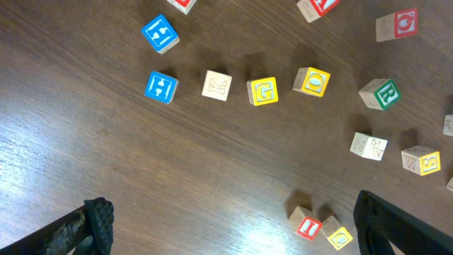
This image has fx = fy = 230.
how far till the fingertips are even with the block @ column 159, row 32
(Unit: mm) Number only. 206
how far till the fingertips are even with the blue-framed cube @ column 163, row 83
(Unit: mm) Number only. 192
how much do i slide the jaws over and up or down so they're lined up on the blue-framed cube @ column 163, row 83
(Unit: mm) 74 left and 0 up
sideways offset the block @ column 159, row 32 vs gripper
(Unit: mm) 75 left
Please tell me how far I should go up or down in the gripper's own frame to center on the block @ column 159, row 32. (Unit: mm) 55 up
